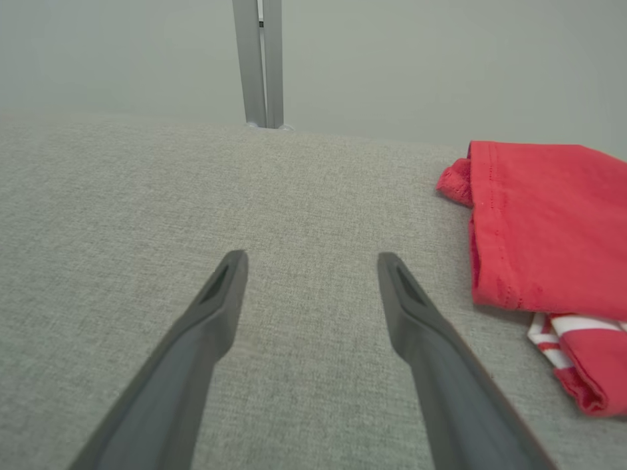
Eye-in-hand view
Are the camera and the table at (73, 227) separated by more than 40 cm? No.
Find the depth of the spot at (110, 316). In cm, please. About 14.5 cm.
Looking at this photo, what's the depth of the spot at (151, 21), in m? About 0.547 m.
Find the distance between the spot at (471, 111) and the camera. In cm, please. About 56.0 cm.
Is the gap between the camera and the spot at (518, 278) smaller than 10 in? Yes.
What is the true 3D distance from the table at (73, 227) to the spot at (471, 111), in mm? About 590 mm.
